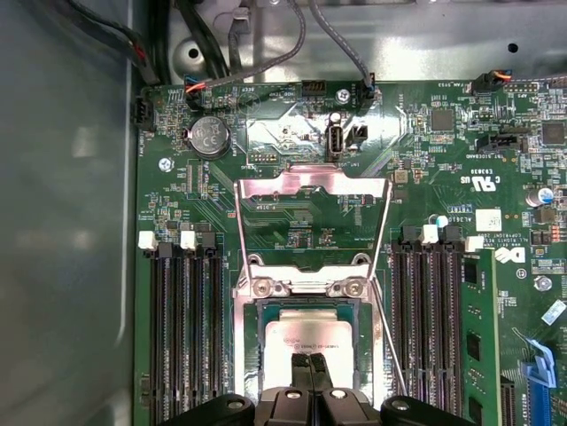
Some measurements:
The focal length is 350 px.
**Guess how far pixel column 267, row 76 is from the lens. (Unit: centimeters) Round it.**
20 centimeters

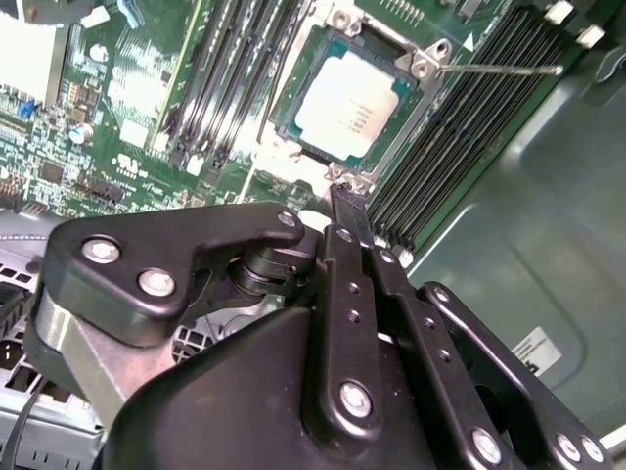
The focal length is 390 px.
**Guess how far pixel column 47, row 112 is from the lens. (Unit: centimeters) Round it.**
20 centimeters

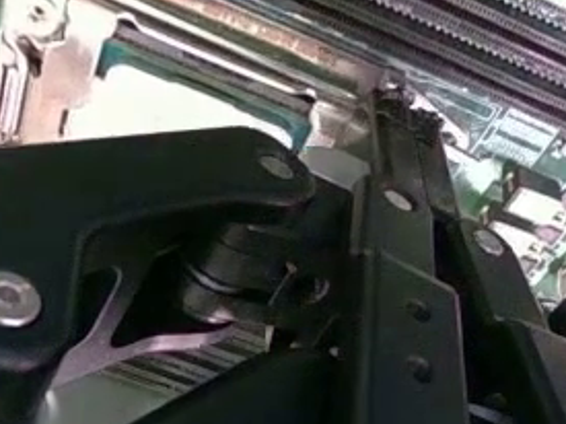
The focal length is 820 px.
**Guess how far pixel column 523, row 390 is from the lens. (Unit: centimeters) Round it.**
9 centimeters

